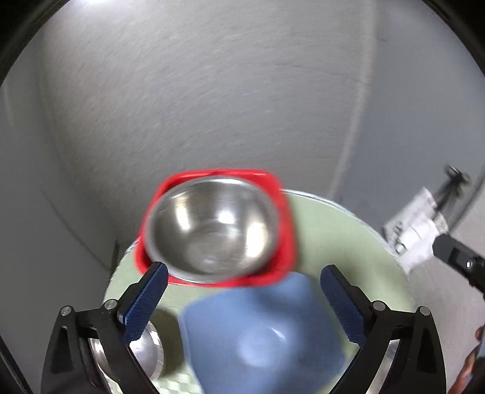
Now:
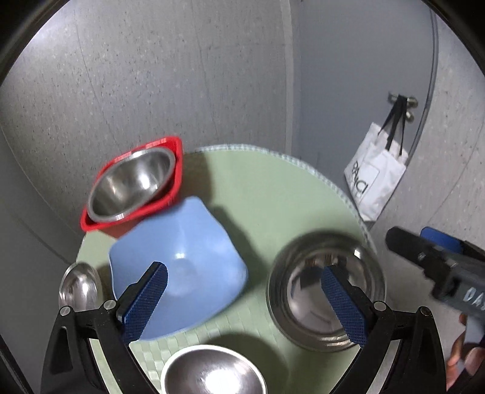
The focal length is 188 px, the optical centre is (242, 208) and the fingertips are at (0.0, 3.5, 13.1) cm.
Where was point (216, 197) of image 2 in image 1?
[307, 263]
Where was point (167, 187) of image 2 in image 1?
[275, 258]
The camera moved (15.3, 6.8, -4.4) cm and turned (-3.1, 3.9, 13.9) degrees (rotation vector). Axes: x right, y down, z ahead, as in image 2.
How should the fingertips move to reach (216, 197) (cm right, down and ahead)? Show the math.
In image 1: (307, 263)
Lens distortion: small
Without the rotation = (307, 263) rotated by (3.1, -3.9, -13.9) degrees = (302, 236)
Disparity in x = 302 - 216 = 86 px
Pixels from centre = 302 - 242 = 60 px
Depth = (focal length · move right - pixels from centre · move ahead) / disparity = (188 · 15.3 - 60 · (-4.4)) / 86 = (2876.4 - (-264)) / 86 = 3140.4 / 86 = 36.5 cm
Right of the camera ≈ -5.2 cm
Down from the camera ≈ -2.1 cm
From the fingertips = (right, down, depth) - fingertips = (-5.2, -2.1, 36.5) - (0.0, 3.5, 13.1) = (-5.2, -5.6, 23.4) cm
Would closing now pinch that exact spot? no
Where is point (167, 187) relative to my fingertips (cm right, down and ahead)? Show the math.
In image 1: (275, 258)
Lens distortion: small
Without the rotation = (275, 258) rotated by (3.1, -3.9, -13.9) degrees = (271, 239)
Disparity in x = 271 - 167 = 104 px
Pixels from centre = 271 - 242 = 29 px
Depth = (focal length · move right - pixels from centre · move ahead) / disparity = (188 · 15.3 - 29 · (-4.4)) / 104 = (2876.4 - (-127.6)) / 104 = 3004 / 104 = 28.9 cm
Right of the camera ≈ -12.4 cm
Down from the camera ≈ -3.5 cm
From the fingertips = (right, down, depth) - fingertips = (-12.4, -3.5, 28.9) - (0.0, 3.5, 13.1) = (-12.4, -7.0, 15.8) cm
Would closing now pinch that exact spot? no
